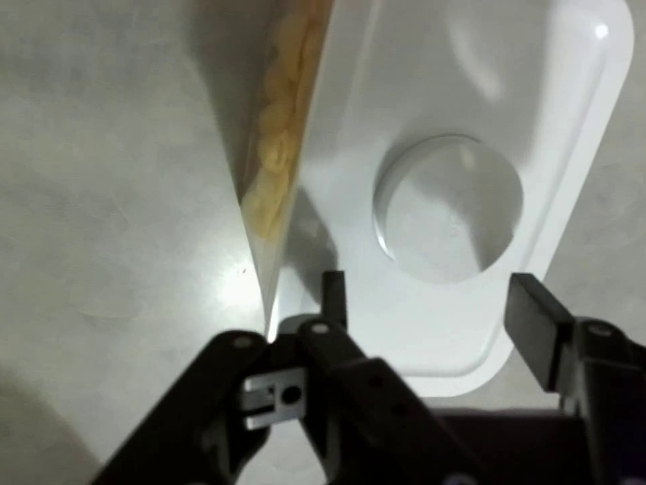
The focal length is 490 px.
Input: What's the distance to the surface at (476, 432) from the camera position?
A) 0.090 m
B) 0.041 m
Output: A
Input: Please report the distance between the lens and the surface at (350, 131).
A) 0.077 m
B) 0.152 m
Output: B
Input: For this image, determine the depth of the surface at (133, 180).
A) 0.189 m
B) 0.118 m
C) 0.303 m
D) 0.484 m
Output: C
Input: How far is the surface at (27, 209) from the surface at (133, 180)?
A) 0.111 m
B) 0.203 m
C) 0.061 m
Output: C
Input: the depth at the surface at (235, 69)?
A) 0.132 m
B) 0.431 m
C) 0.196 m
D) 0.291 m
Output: D
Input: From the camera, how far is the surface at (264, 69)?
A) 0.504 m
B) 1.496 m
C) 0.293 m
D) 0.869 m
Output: C
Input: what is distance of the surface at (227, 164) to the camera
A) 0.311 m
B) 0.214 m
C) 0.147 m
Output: A
